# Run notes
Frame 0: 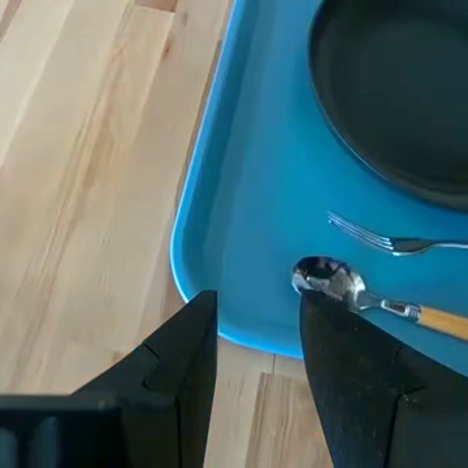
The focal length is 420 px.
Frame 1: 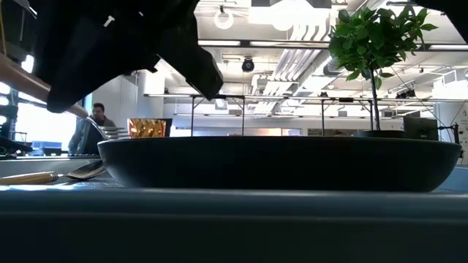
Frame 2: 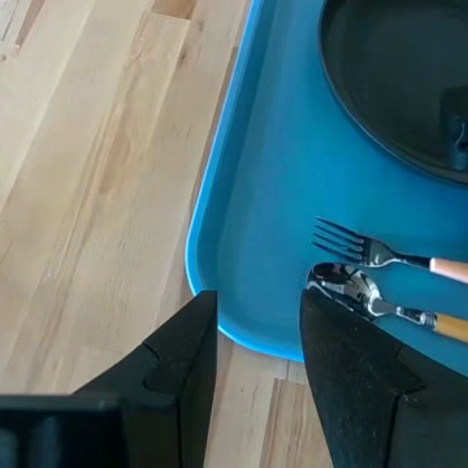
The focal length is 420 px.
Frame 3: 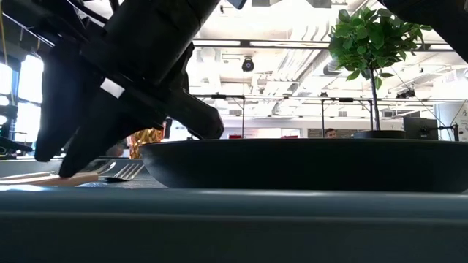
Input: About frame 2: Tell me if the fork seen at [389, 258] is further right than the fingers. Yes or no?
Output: Yes.
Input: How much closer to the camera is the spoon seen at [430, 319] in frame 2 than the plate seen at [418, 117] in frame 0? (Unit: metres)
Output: 0.064 meters.
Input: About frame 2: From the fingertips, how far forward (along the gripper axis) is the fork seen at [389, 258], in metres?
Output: 0.199 meters.
